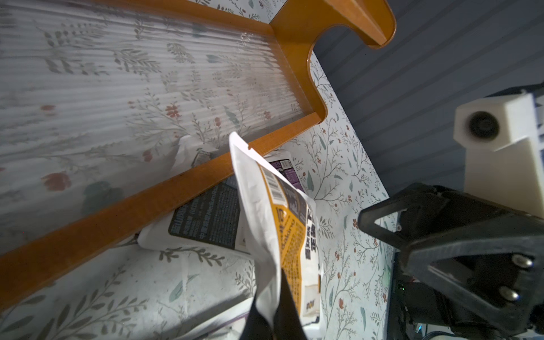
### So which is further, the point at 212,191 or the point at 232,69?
the point at 232,69

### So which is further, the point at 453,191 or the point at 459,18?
the point at 459,18

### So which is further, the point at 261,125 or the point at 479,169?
the point at 261,125

